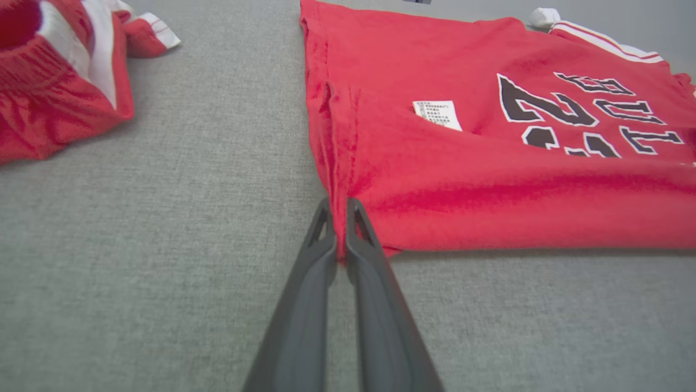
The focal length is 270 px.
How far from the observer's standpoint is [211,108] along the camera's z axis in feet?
0.54

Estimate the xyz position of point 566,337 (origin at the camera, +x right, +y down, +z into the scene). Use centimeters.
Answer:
(10.4, 7.0, 12.1)

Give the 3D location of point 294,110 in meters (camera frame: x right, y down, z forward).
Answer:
(-0.033, -0.051, 0.171)

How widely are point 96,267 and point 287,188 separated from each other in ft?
0.29

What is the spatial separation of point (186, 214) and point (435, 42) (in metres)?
0.23

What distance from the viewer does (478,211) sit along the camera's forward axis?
0.452 ft

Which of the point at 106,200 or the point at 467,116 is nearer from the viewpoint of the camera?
the point at 106,200

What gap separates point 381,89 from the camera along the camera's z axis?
7.26 inches

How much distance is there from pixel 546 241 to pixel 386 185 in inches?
3.57

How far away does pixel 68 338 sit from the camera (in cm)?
9.7

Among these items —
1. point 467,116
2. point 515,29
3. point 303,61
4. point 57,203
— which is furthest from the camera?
point 515,29

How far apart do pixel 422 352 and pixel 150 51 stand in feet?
0.78

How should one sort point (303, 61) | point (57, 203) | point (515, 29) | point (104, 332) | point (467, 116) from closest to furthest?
point (104, 332) < point (57, 203) < point (467, 116) < point (303, 61) < point (515, 29)

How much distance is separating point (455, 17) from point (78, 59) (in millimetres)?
326

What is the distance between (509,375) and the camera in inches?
4.37

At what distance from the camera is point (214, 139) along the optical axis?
152mm

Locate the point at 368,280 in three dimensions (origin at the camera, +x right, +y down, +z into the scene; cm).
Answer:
(0.6, 2.3, 6.9)

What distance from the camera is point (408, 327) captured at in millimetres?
57

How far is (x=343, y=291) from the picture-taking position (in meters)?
0.12

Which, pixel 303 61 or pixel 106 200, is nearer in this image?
pixel 106 200

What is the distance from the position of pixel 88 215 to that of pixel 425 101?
0.20m

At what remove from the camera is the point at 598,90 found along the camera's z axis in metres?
0.22
